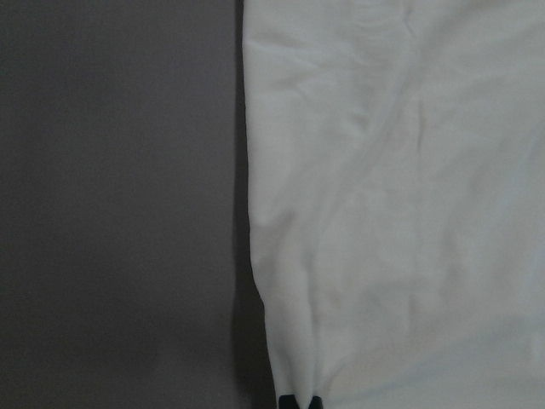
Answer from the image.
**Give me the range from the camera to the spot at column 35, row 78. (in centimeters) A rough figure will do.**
17

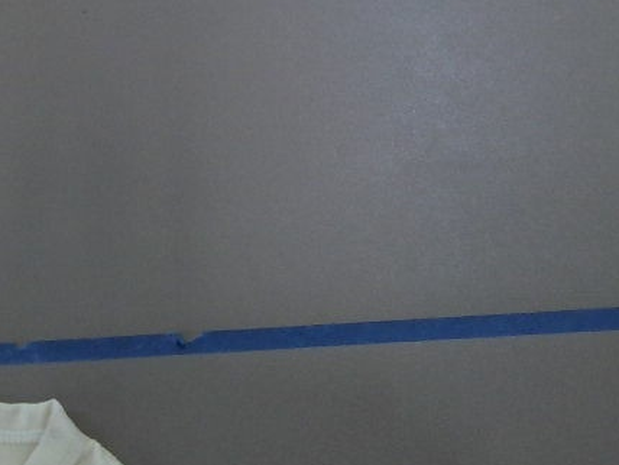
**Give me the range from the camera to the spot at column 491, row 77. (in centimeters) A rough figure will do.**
34

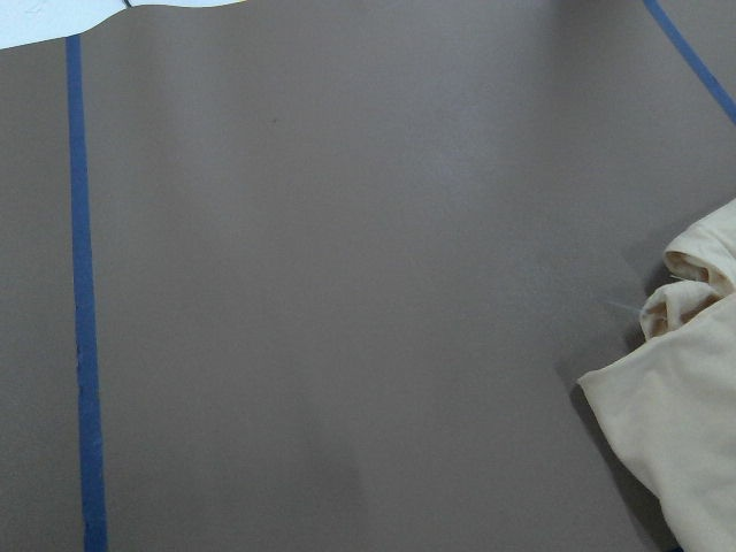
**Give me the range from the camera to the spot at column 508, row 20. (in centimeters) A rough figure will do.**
37

